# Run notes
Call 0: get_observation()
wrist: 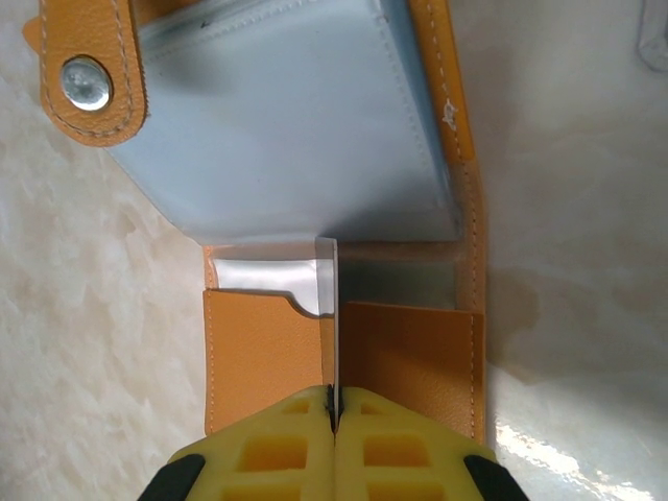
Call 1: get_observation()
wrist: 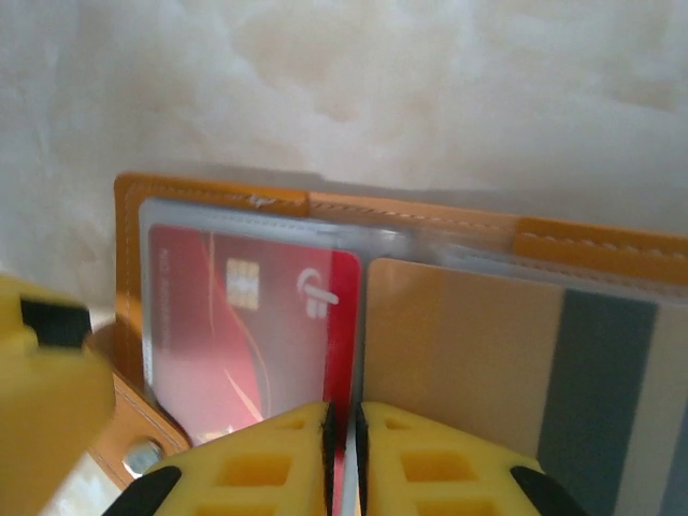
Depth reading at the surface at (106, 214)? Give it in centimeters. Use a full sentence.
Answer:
In camera coordinates, the surface at (106, 214) has a depth of 12.2 centimetres.
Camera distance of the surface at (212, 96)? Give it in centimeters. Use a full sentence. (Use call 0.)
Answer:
The distance from the camera to the surface at (212, 96) is 9.1 centimetres.
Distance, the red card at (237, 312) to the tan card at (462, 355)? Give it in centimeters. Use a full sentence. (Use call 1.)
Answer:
The 3D distance between the red card at (237, 312) and the tan card at (462, 355) comes to 5.0 centimetres.
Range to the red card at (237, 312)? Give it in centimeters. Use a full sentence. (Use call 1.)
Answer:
The camera depth at the red card at (237, 312) is 9.7 centimetres.
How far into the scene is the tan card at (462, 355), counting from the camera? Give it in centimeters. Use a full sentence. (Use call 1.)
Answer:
The tan card at (462, 355) appears at a camera distance of 7.9 centimetres.
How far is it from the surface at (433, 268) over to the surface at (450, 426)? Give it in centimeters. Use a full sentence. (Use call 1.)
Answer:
The distance from the surface at (433, 268) to the surface at (450, 426) is 3.2 centimetres.
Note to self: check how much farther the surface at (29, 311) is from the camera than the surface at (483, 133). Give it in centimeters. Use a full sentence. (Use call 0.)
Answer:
Relative to the camera, the surface at (29, 311) is deeper than the surface at (483, 133) by 13.8 centimetres.
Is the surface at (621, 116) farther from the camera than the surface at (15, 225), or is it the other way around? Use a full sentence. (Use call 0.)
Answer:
Between the surface at (621, 116) and the surface at (15, 225), the object deeper in the scene is the surface at (15, 225).
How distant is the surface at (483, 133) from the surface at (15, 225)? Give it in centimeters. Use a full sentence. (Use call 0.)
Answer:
As the crow flies, the surface at (15, 225) to the surface at (483, 133) is 26.2 centimetres.
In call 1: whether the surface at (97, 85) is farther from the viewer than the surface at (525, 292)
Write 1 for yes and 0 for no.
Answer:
1
